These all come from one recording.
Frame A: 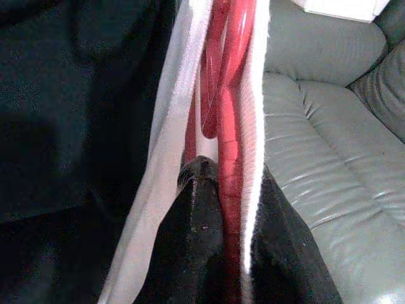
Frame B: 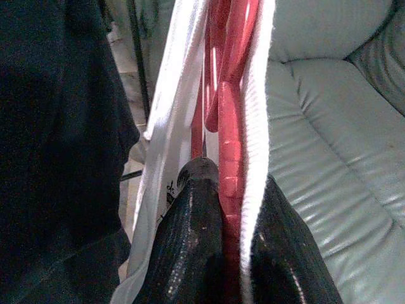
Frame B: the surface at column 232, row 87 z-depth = 7.0 cm
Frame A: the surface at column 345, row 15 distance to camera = 80.6 cm
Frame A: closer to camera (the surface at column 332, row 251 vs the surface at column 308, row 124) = the surface at column 332, row 251
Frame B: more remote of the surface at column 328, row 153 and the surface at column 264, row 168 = the surface at column 328, row 153
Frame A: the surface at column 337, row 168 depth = 56.7 cm
